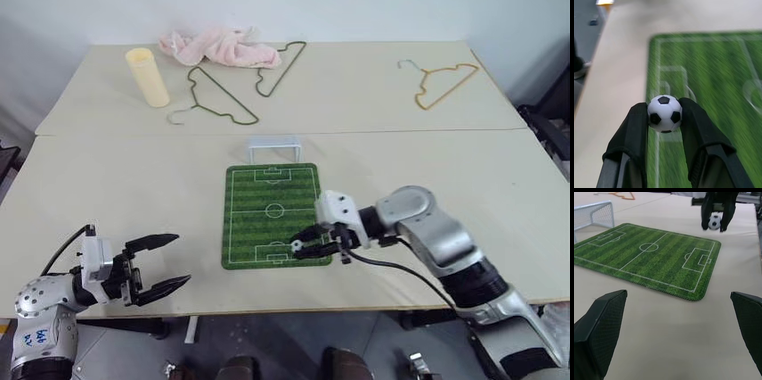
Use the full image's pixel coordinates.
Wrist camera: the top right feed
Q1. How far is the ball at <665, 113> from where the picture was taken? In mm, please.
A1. It's about 84 mm away.

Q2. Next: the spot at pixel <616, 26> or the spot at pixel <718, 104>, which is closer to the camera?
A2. Pretty sure it's the spot at pixel <718, 104>.

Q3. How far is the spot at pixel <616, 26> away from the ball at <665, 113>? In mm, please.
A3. It's about 194 mm.

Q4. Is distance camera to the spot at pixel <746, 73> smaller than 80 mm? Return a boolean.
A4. False

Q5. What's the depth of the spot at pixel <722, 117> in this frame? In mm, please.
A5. It's roughly 153 mm from the lens.

